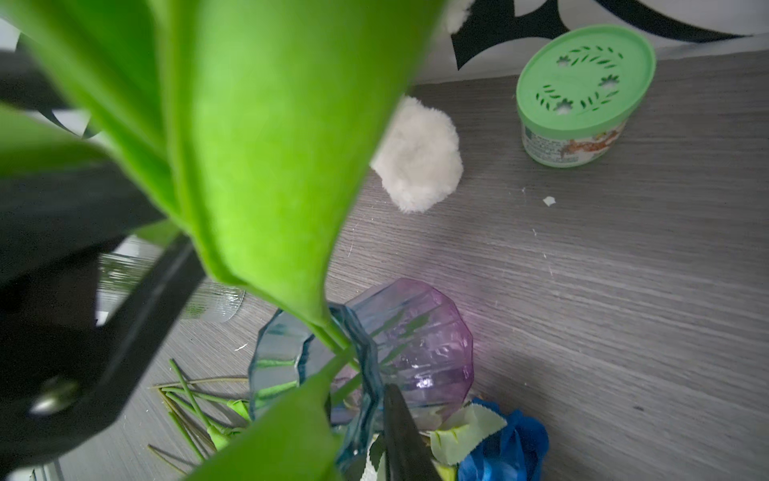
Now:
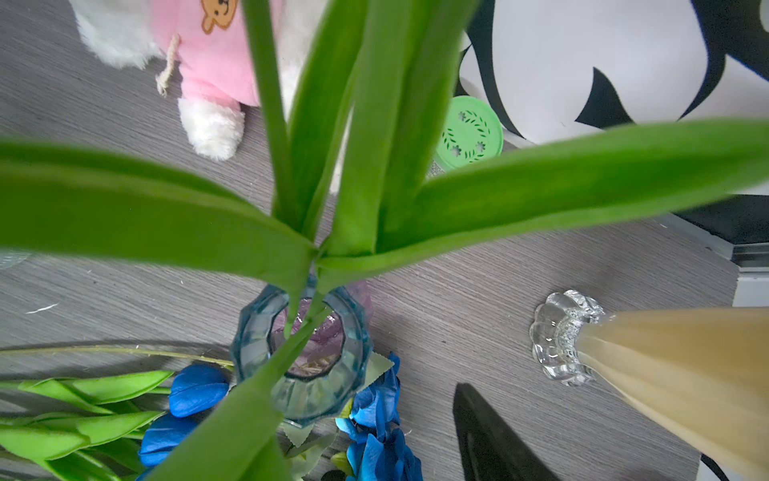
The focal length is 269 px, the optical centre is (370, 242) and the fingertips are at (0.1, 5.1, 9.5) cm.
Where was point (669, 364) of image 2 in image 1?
out of view
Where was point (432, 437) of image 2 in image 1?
out of view
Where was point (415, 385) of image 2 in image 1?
[585, 478]
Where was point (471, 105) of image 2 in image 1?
[578, 39]
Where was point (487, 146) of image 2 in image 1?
[623, 76]
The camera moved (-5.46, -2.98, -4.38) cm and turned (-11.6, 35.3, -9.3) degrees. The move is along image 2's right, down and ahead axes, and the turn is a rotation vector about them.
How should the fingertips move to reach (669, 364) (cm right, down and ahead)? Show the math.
Match in image 1: out of view, so can't triangulate
Estimated depth: about 17.7 cm
Right of the camera: about 19.8 cm
Down from the camera: about 7.5 cm
From the fingertips = (right, down, depth) - fingertips = (19.8, 7.5, 17.7) - (0.1, 5.1, 9.5) = (19.7, 2.4, 8.2) cm
Between the fingers? no
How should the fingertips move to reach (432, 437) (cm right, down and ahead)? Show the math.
Match in image 1: out of view, so can't triangulate
Estimated depth: about 26.3 cm
Right of the camera: about 6.2 cm
Down from the camera: about 17.8 cm
From the fingertips = (right, down, depth) - fingertips = (6.2, 17.8, 26.3) - (0.1, 5.1, 9.5) = (6.1, 12.7, 16.8) cm
Between the fingers? no
